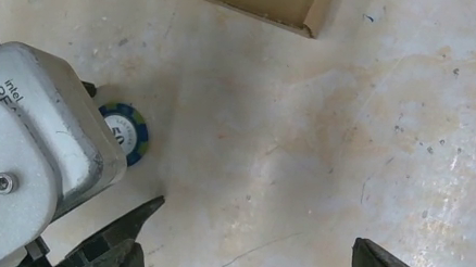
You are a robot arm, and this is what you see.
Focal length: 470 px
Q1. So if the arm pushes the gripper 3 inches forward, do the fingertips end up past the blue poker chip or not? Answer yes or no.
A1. no

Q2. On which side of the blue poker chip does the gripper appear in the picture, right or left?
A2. right

